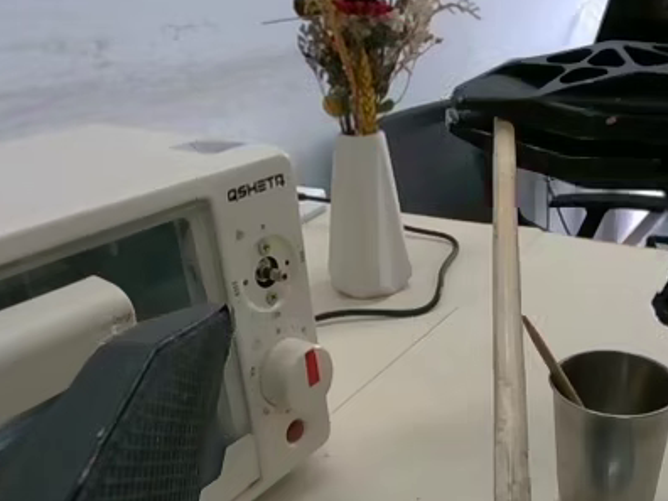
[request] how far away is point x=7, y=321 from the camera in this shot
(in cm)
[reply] 22.2 centimeters
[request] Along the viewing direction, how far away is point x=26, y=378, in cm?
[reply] 22.1 centimeters
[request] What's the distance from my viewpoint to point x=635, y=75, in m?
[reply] 0.145 meters
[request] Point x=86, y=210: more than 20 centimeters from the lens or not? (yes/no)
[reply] yes
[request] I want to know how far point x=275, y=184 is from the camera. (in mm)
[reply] 334 millimeters
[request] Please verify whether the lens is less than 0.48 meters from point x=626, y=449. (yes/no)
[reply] yes
